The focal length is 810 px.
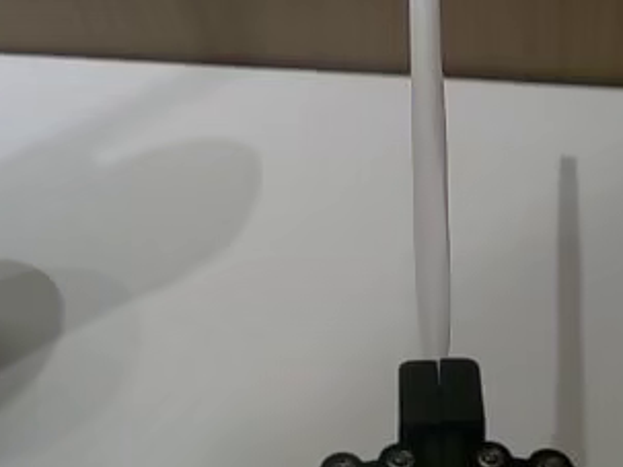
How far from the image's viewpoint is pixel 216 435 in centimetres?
29.2

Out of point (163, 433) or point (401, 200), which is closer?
point (163, 433)

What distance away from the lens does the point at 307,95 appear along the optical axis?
16.06 inches

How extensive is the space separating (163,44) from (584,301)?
29.7cm

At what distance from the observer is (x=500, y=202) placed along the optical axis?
339 millimetres

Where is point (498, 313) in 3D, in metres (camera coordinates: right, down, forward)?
(0.071, 0.031, 0.304)

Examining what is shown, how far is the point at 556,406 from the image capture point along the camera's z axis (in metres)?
0.278

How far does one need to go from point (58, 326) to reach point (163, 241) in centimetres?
5.4

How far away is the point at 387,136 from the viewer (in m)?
0.377

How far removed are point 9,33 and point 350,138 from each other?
256mm

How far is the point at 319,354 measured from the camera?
1.006 ft

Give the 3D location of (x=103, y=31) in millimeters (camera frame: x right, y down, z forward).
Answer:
(-123, -120, 489)

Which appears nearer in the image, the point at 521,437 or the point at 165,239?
the point at 521,437

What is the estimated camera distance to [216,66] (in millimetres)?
485

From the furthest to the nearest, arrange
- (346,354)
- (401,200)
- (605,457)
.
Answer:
(401,200), (346,354), (605,457)

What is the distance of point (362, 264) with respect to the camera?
1.082 feet

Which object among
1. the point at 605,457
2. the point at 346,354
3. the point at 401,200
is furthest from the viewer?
the point at 401,200

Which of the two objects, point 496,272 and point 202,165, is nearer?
point 496,272

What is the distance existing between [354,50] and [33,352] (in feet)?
0.766

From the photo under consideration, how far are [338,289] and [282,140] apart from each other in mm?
92

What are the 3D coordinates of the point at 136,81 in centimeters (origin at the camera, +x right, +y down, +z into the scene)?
(-9.3, -8.2, 44.2)

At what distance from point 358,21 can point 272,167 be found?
11.2 cm

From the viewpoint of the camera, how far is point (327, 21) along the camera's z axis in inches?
17.25
